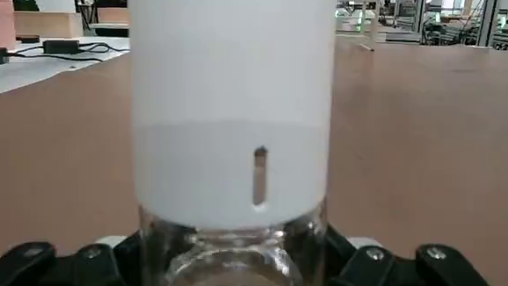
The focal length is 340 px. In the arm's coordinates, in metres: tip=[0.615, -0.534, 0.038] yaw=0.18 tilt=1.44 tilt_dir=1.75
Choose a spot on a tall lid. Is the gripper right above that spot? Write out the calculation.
Tall lid: at (234, 41)
Where the gripper would land: (244, 283)
Offset right in the picture ~ 0.001 m
Offset up in the picture ~ -0.059 m (as if seen from straight overhead; perspective puts the point's pixel above the landing spot)
Picture right, in the arm's axes = (cos(yaw), sin(yaw)) = (cos(0.18), sin(0.18)) = (0.984, 0.179)
Picture up, in the arm's axes = (-sin(yaw), cos(yaw)) = (-0.179, 0.984)
Move = offset right * picture right + offset up * picture up = 0.001 * (0.984, 0.179) + (-0.059) * (-0.179, 0.984) = (0.012, -0.058) m
Target = tip + move = (0.615, -0.534) + (0.012, -0.058) = (0.627, -0.592) m
Length of the move = sqrt(0.012**2 + (-0.058)**2) = 0.059 m
Lined up (within 0.02 m)? 0.059 >= 0.02, so no
